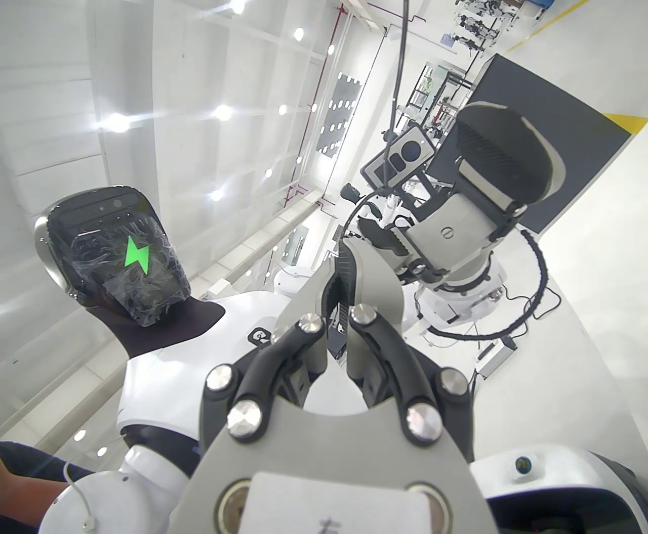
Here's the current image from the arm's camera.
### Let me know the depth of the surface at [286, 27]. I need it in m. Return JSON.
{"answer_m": 3.75}

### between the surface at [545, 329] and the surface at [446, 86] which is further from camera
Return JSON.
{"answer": "surface at [446, 86]"}

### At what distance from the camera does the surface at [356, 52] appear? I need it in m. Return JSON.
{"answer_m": 5.28}

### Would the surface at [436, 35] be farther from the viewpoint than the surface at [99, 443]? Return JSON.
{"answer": true}

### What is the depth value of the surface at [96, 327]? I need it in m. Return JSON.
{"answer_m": 3.00}

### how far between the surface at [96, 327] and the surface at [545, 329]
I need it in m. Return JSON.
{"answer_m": 4.69}

